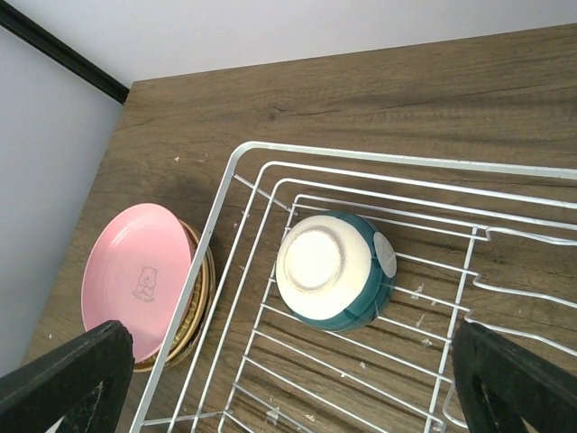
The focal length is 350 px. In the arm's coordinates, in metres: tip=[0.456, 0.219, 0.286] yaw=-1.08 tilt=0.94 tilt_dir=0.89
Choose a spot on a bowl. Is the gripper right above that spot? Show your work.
Bowl: at (335, 261)
Going straight down, the gripper lands at: (431, 358)
Error right in the image ~ -0.054 m
Error up in the image ~ 0.074 m
Image right, in the arm's axes = (cos(yaw), sin(yaw)) = (cos(-1.08), sin(-1.08)) = (0.471, -0.882)
Image up, in the arm's axes = (-sin(yaw), cos(yaw)) = (0.882, 0.471)
Move = error right * image right + error up * image up = -0.054 * (0.471, -0.882) + 0.074 * (0.882, 0.471) = (0.040, 0.082) m
New position = tip + move = (0.456, 0.219) + (0.040, 0.082) = (0.496, 0.301) m
Length of the move = sqrt(0.040**2 + 0.082**2) = 0.091 m
Lined up (within 0.02 m)? 0.091 >= 0.02, so no
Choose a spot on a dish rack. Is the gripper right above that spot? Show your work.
Dish rack: at (343, 390)
Going straight down, the gripper lands at: (431, 358)
Error right in the image ~ -0.084 m
Error up in the image ~ -0.029 m
Image right, in the arm's axes = (cos(yaw), sin(yaw)) = (cos(-1.08), sin(-1.08)) = (0.471, -0.882)
Image up, in the arm's axes = (-sin(yaw), cos(yaw)) = (0.882, 0.471)
Move = error right * image right + error up * image up = -0.084 * (0.471, -0.882) + (-0.029) * (0.882, 0.471) = (-0.065, 0.060) m
New position = tip + move = (0.456, 0.219) + (-0.065, 0.060) = (0.391, 0.279) m
Length of the move = sqrt((-0.065)**2 + 0.060**2) = 0.088 m
Lined up (within 0.02 m)? 0.088 >= 0.02, so no
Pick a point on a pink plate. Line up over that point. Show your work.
Pink plate: at (141, 256)
Going straight down, the gripper lands at: (431, 358)
Error right in the image ~ -0.346 m
Error up in the image ~ 0.126 m
Image right, in the arm's axes = (cos(yaw), sin(yaw)) = (cos(-1.08), sin(-1.08)) = (0.471, -0.882)
Image up, in the arm's axes = (-sin(yaw), cos(yaw)) = (0.882, 0.471)
Move = error right * image right + error up * image up = -0.346 * (0.471, -0.882) + 0.126 * (0.882, 0.471) = (-0.052, 0.365) m
New position = tip + move = (0.456, 0.219) + (-0.052, 0.365) = (0.404, 0.584) m
Length of the move = sqrt((-0.052)**2 + 0.365**2) = 0.369 m
Already lined up (within 0.02 m)? 0.369 >= 0.02, so no
